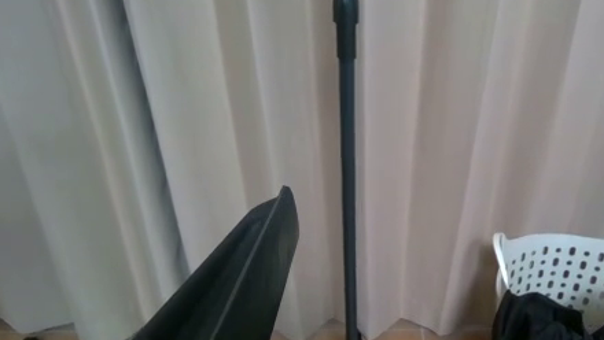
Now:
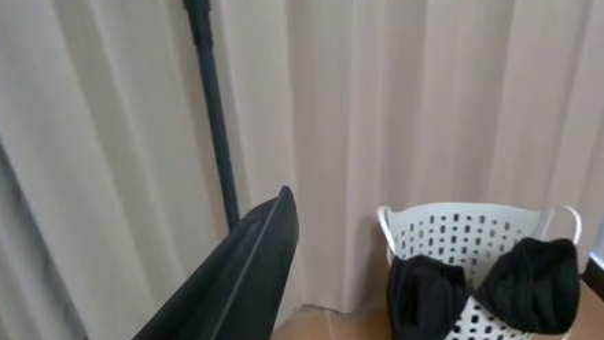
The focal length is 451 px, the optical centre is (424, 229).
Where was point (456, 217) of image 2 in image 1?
[572, 251]
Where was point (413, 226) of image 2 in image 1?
[525, 256]
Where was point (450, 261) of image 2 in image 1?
[559, 297]
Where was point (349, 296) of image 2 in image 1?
[447, 318]
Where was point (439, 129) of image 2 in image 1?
[569, 156]
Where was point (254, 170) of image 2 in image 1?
[373, 182]
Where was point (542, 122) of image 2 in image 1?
out of view
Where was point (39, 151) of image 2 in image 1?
[185, 147]
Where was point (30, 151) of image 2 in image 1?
[179, 147]
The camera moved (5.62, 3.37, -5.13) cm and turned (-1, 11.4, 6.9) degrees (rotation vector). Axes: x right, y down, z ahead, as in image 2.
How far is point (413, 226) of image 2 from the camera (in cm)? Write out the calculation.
Match in image 1: (525, 256)
Lens distortion: small
Without the rotation = (525, 256) rotated by (1, -11.4, -6.9) degrees = (436, 241)
Parallax in x = 436 - 413 = 23 px
Pixels from centre = 436 - 424 = 12 px
Depth = (focal length · move right - pixels from centre · move ahead) / parallax = (451 · 5.62 - 12 · (-5.13)) / 23 = (2534.62 - (-61.56)) / 23 = 2596.18 / 23 = 112.9 cm
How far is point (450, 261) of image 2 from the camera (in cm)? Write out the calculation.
Match in image 1: (559, 297)
Lens distortion: small
Without the rotation = (559, 297) rotated by (1, -11.4, -6.9) degrees = (472, 276)
Parallax in x = 472 - 450 = 22 px
Pixels from centre = 472 - 424 = 48 px
Depth = (focal length · move right - pixels from centre · move ahead) / parallax = (451 · 5.62 - 48 · (-5.13)) / 22 = (2534.62 - (-246.24)) / 22 = 2780.86 / 22 = 126.4 cm
